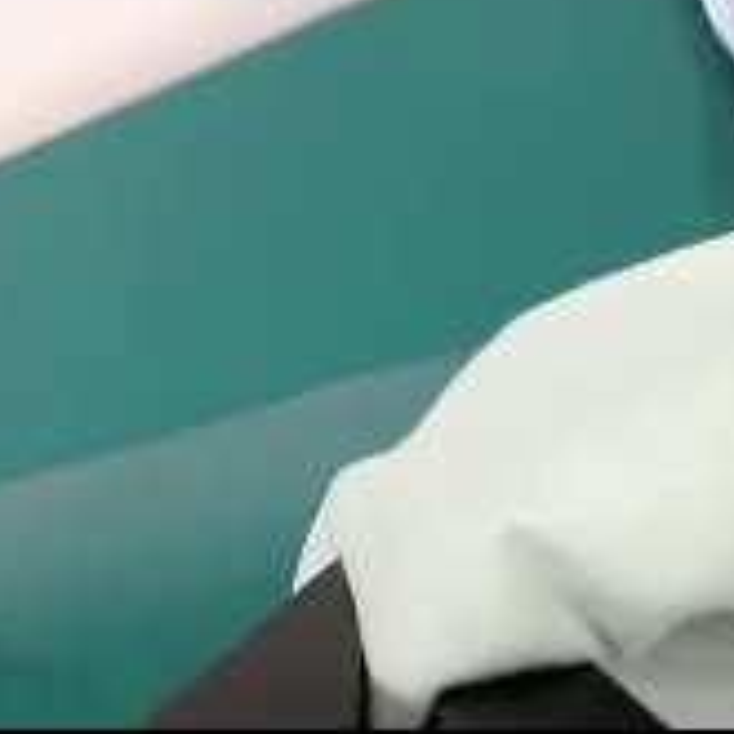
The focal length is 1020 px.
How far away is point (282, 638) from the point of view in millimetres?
124

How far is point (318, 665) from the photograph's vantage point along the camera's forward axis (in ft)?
0.384

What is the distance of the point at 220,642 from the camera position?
1.807 ft

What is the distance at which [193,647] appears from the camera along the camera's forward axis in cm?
55.6

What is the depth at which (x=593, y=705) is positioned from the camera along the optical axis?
0.108 m

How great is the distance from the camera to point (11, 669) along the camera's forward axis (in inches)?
23.77
